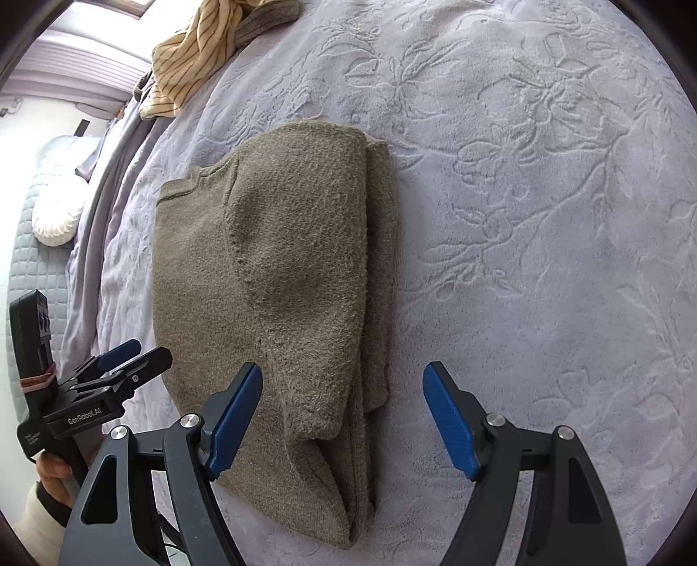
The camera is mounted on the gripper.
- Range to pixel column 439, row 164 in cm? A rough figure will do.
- 13 cm
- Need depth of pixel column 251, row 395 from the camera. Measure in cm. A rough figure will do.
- 10 cm
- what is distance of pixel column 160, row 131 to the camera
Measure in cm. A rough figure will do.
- 38 cm
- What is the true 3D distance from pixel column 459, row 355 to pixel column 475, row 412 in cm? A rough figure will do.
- 5 cm
